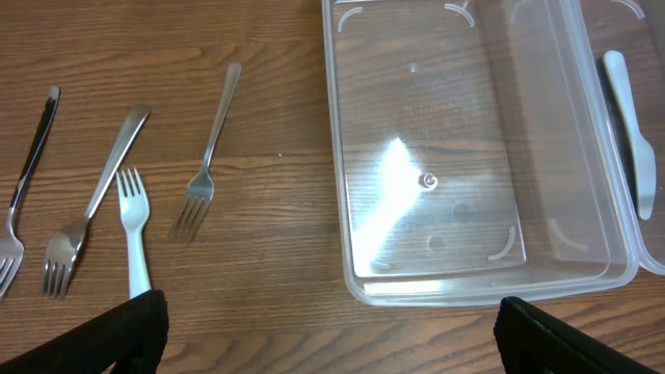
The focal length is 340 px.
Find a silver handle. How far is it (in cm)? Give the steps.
Position in the image: (137, 115)
Opposite edges: (86, 209), (142, 106)
Size in pixels = √((142 − 86)² + (209 − 106)²) = 117 px
Real size ≈ 10.8 cm
Distance = focal length × real size / size in pixels = 340 × 10.8 / 117 = 31.4 cm
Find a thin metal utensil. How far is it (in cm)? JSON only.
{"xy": [190, 217], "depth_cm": 30.3}
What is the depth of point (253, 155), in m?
0.318
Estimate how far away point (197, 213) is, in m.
0.304
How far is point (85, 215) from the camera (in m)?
0.299
